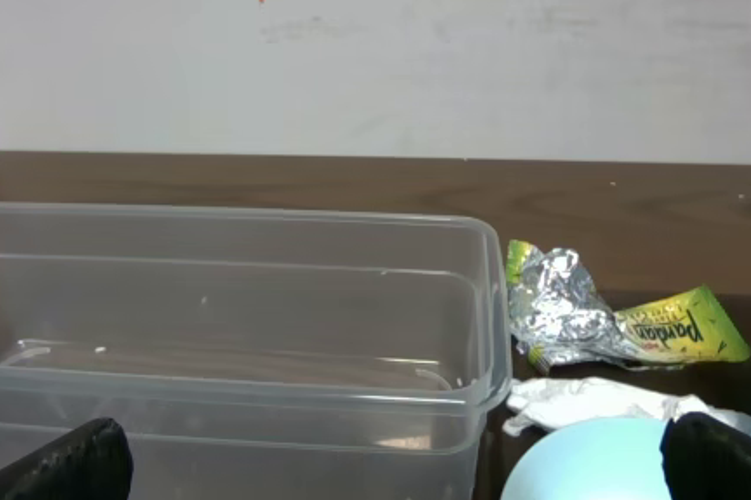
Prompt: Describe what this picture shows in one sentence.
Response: Two dark gripper fingertips are at the bottom of a view of a brown wooden surface with a clear plastic container, a crumpled green and silver wrapper, a crumpled white item and a pale blue rounded object, with a whitish surface behind.

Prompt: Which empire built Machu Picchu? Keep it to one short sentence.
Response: The Inca Empire built Machu Picchu.

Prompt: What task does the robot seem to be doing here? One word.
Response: Tidying

Prompt: From the wrist camera view, how far is the snack wrapper at x=611, y=315 from the fingertips? Measure in m.
Response: 0.284 meters

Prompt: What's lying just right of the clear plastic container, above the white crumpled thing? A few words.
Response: A crumpled green and silver wrapper

